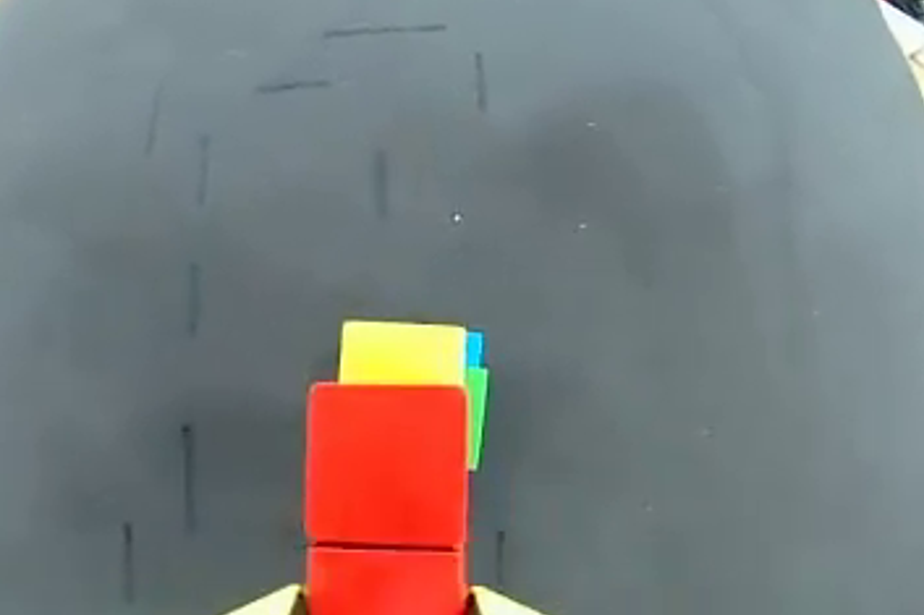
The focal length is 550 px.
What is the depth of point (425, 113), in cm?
23.0
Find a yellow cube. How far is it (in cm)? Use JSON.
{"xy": [396, 354], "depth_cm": 13.2}
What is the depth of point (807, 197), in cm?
21.2
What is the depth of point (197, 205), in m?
0.235
